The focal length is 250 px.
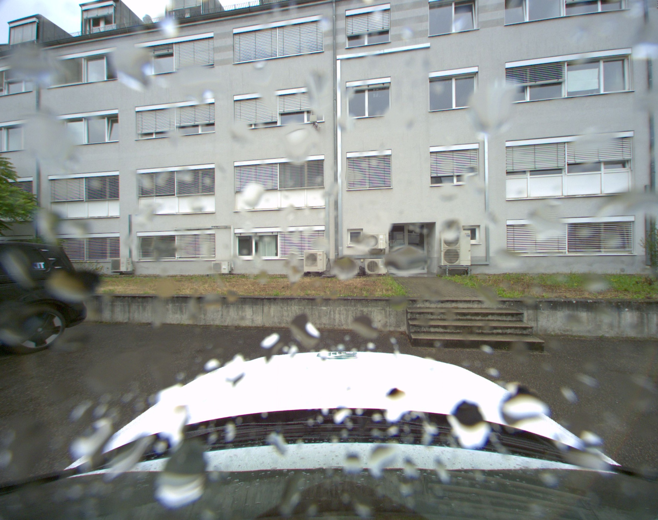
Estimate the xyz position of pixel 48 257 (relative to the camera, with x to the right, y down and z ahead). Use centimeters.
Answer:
(-539, -1, 466)

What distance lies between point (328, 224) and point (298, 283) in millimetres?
3961

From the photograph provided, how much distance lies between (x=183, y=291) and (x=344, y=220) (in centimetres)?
657

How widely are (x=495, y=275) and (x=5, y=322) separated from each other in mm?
11998

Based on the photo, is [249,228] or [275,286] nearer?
[275,286]

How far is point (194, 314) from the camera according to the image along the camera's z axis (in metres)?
5.66

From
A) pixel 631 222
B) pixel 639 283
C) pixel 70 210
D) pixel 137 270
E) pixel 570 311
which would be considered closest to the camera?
pixel 570 311

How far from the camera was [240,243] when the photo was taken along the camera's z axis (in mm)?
12869

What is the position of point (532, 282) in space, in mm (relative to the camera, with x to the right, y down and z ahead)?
(5596, 671, 6933)

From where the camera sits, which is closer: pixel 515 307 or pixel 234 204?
pixel 515 307

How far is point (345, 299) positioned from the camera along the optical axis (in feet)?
17.0

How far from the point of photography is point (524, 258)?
31.6 ft

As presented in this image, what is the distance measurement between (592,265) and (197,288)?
1370 centimetres

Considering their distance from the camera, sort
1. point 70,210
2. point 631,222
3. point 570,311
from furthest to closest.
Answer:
point 70,210, point 631,222, point 570,311

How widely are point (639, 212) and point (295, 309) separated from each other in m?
12.9

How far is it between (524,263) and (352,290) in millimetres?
7868

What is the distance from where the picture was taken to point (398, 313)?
5.01 m

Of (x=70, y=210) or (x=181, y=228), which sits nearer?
(x=181, y=228)

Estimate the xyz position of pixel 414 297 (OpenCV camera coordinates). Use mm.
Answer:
(1628, 776, 4950)

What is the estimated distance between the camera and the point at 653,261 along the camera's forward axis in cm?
587

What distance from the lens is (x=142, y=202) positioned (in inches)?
483

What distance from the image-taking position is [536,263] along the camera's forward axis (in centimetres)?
955

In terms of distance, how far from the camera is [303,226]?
10936mm
